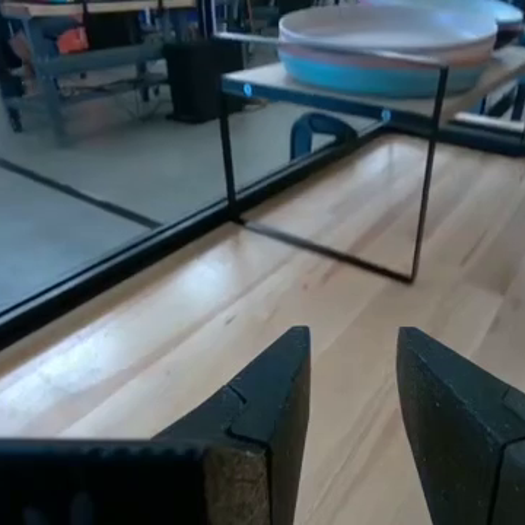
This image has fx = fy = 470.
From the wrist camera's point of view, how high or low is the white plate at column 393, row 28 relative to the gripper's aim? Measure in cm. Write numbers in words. Up: twelve centimetres.
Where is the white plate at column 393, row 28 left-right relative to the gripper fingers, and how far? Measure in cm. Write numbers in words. Right: six centimetres.
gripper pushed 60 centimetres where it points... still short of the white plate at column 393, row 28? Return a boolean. False
